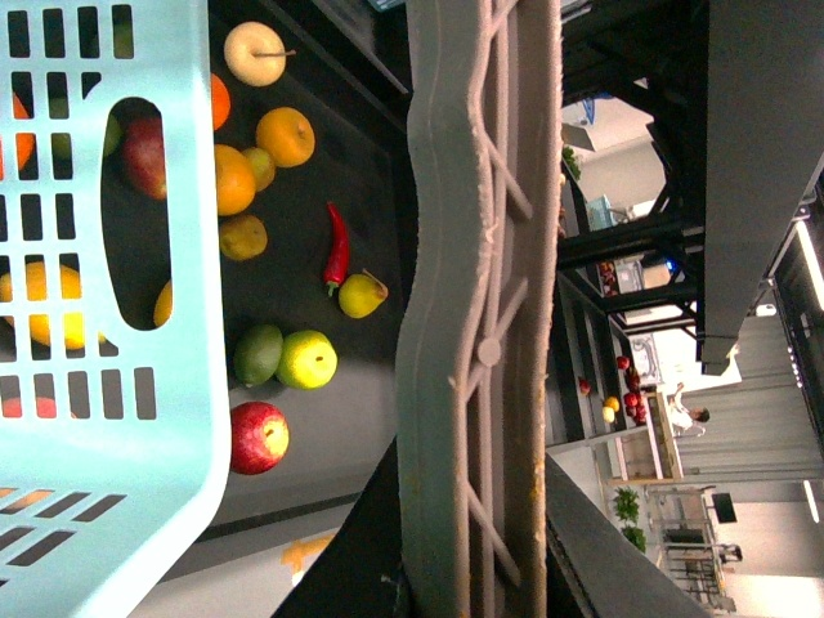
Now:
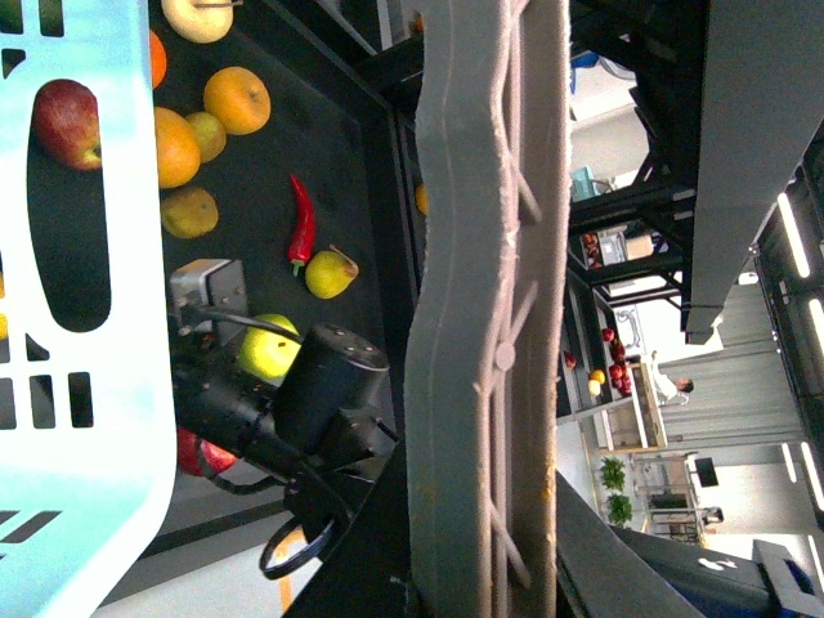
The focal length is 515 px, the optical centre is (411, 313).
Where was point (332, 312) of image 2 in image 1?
[363, 331]
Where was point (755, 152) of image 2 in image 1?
[758, 194]
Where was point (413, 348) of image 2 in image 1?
on the gripper
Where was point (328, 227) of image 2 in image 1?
[361, 251]
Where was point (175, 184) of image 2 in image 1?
[233, 212]
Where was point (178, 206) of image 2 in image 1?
[234, 231]
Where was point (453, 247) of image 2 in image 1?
moved
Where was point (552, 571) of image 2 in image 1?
on the gripper
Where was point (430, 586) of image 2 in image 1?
on the gripper
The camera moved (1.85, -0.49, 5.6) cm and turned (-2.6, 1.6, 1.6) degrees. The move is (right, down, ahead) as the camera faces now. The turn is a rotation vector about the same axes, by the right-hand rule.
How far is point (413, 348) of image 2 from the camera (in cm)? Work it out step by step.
Match in image 1: it moves with the camera, so can't triangulate
Depth: about 6.9 cm
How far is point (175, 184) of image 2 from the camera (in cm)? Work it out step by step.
Match in image 1: (233, 212)
Lens distortion: small
Without the rotation = (233, 212) rotated by (2.6, -1.6, -1.6) degrees = (212, 192)
Disparity in x = 212 - 175 = 37 px
Pixels from centre = 212 - 411 = -199 px
Depth = (focal length * move right - pixels from centre * move ahead) / disparity = (515 * 1.85 - (-199) * 5.6) / 37 = (952.75 - (-1114.4)) / 37 = 2067.15 / 37 = 55.9 cm
